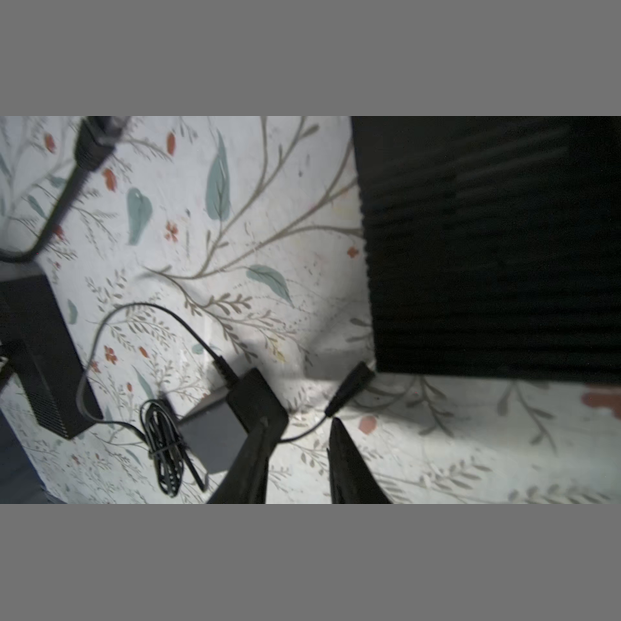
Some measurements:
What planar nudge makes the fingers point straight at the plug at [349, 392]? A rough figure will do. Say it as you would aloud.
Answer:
right by one inch, then up by zero inches
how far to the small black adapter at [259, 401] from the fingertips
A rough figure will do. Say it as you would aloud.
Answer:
one inch
